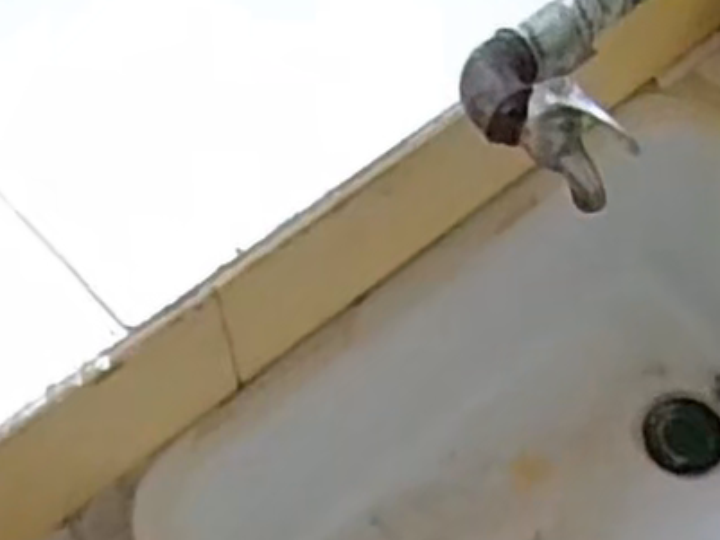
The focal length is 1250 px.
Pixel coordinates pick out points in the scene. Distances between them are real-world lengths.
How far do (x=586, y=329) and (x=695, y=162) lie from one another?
16.7 cm

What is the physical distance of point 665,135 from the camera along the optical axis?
0.947 meters

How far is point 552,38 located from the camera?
2.325 ft

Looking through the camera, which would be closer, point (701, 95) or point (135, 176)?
point (701, 95)

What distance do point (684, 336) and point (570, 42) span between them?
1.275ft

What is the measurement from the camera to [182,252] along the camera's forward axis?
1.048m

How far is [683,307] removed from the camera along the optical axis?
1012 millimetres

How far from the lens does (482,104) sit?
67.9 cm

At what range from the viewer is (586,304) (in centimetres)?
101.7

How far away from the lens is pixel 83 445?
0.708m

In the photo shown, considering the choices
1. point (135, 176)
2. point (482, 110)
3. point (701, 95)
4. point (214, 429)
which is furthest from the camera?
point (135, 176)

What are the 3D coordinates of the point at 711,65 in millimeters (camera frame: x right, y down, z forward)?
(267, -156, 937)

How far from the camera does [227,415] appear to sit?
2.657 ft

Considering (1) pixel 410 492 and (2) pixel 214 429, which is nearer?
(2) pixel 214 429

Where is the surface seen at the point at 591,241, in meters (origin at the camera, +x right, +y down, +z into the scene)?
(0.187, -0.024, 1.003)

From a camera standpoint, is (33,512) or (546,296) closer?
(33,512)

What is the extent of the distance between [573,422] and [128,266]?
1.260ft

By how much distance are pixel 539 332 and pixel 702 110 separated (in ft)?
0.731

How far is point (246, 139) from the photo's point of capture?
3.523 feet

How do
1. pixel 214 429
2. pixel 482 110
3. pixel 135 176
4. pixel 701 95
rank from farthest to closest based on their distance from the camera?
pixel 135 176, pixel 701 95, pixel 214 429, pixel 482 110

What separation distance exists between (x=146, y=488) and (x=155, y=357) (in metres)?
0.112

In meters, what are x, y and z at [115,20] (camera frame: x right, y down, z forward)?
(-0.194, -0.200, 1.053)

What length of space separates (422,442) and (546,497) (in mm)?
109
